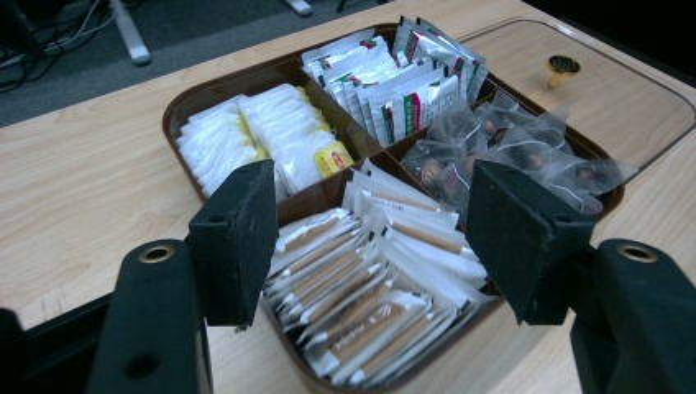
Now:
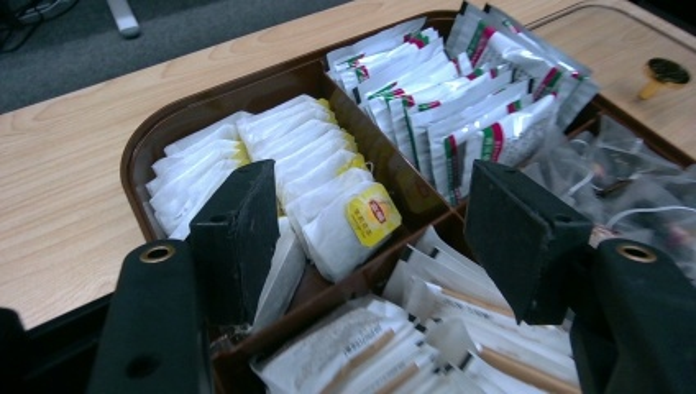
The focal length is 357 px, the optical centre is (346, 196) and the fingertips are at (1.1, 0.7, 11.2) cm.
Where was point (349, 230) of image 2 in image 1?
[316, 171]
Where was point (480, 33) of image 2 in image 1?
[412, 38]
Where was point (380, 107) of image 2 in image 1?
[338, 88]
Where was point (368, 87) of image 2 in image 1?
[330, 75]
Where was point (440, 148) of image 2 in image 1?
[379, 113]
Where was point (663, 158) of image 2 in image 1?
[534, 115]
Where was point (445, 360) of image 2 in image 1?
[370, 230]
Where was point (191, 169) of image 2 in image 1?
[206, 131]
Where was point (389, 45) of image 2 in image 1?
[348, 48]
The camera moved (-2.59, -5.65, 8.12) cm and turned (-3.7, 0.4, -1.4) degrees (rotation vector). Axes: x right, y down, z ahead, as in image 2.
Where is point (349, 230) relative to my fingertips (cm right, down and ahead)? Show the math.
Same point in image 1: (316, 171)
Lens distortion: small
With the camera's turn undone = (316, 171) rotated by (3.7, -0.4, 1.4) degrees = (314, 147)
Disparity in y = 147 - 230 = -83 px
Pixels from centre = 147 - 196 = -49 px
Depth = (focal length × move down - pixels from centre × move ahead) / disparity = (357 × (-5.65) - (-49) × 8.12) / (-83) = (-2017.05 - (-397.88)) / (-83) = -1619.17 / (-83) = 19.5 cm
Right of the camera = (x - centre x) × depth / focal length = (349 - 346) × 19.5 / 357 = 0.2 cm
Down from the camera = (y - centre y) × depth / focal length = (230 - 196) × 19.5 / 357 = 1.9 cm
From the fingertips = (right, down, depth) - fingertips = (0.2, 1.9, 19.5) - (1.1, 0.7, 11.2) = (-0.9, 1.2, 8.3) cm
Would closing now pinch that exact spot? no
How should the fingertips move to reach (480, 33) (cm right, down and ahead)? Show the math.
Same point in image 1: (412, 38)
Lens distortion: small
With the camera's turn undone = (412, 38) rotated by (3.7, -0.4, 1.4) degrees = (416, 12)
Disparity in x = 416 - 480 = -64 px
Pixels from centre = 416 - 346 = 70 px
Depth = (focal length × move right - pixels from centre × move ahead) / disparity = (357 × (-2.59) - 70 × 8.12) / (-64) = (-924.63 - 568.4) / (-64) = -1493.03 / (-64) = 23.3 cm
Right of the camera = (x - centre x) × depth / focal length = (480 - 346) × 23.3 / 357 = 8.7 cm
Down from the camera = (y - centre y) × depth / focal length = (33 - 196) × 23.3 / 357 = -10.6 cm
From the fingertips = (right, down, depth) - fingertips = (8.7, -10.6, 23.3) - (1.1, 0.7, 11.2) = (7.6, -11.3, 12.1) cm
Would closing now pinch that exact spot? no
